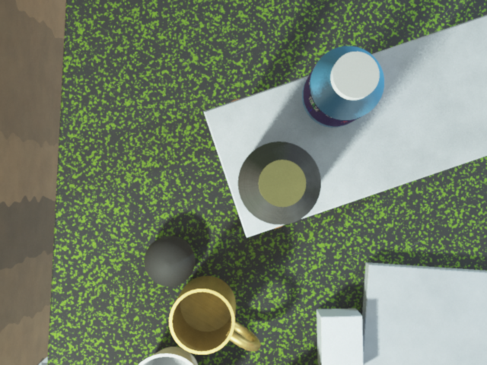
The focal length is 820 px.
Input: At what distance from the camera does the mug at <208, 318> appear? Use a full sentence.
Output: From the viewpoint of this photo, the mug at <208, 318> is 36.9 inches away.
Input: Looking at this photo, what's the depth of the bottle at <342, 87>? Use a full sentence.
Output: The depth of the bottle at <342, 87> is 20.6 inches.
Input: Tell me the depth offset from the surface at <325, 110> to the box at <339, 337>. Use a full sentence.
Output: Subtracting the depth of the surface at <325, 110> from that of the box at <339, 337> gives 12.7 inches.
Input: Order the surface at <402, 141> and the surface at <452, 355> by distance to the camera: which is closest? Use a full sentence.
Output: Of the surface at <402, 141> and the surface at <452, 355>, the one in front from the camera's view is the surface at <402, 141>.
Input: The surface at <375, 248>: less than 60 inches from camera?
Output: yep
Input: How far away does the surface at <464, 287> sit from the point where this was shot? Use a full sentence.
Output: The range from the camera to the surface at <464, 287> is 36.0 inches.
